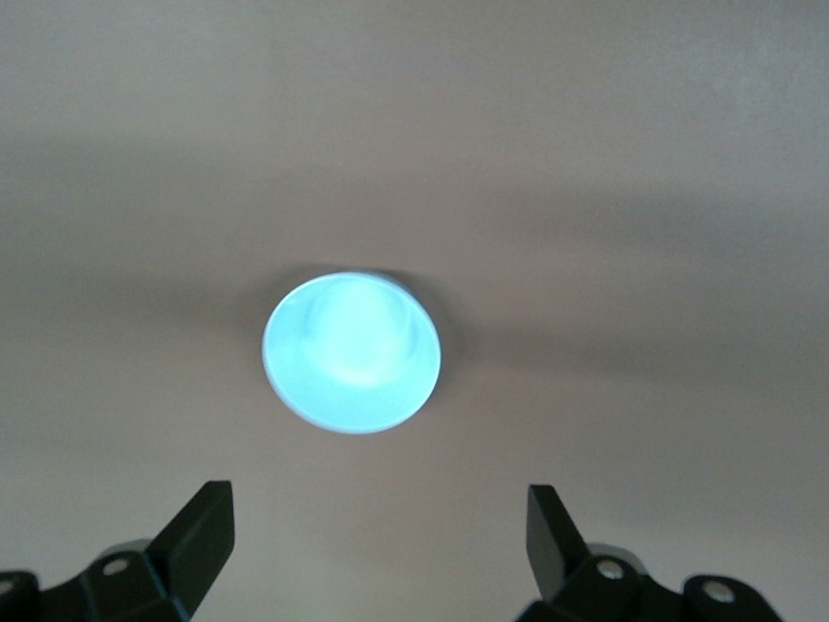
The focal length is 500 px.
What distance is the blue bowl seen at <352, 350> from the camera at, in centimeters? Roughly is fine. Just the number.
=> 38
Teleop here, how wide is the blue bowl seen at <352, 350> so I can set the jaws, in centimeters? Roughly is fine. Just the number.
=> 12
